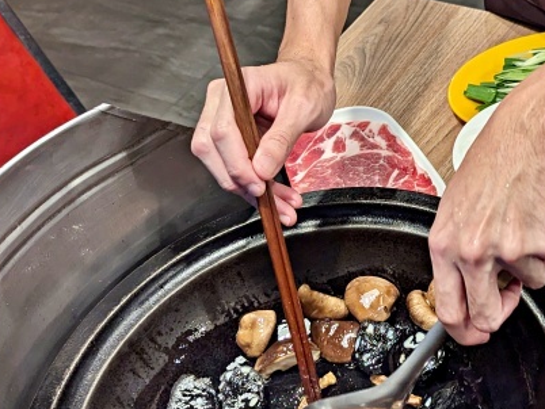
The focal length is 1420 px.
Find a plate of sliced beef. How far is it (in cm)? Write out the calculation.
Position in the image: (361, 156)
Endpoints: (290, 152), (430, 161)
Size in pixels = √((430 − 290)² + (161 − 152)²) = 140 px
Actual size ≈ 12.3 cm
Depth = focal length × actual size / size in pixels = 1420 × 12.3 / 140 = 124.8 cm
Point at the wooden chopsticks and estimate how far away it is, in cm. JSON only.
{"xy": [246, 121], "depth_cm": 99.7}
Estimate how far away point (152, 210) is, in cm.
111.8
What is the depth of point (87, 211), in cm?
110.5
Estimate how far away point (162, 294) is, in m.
1.063
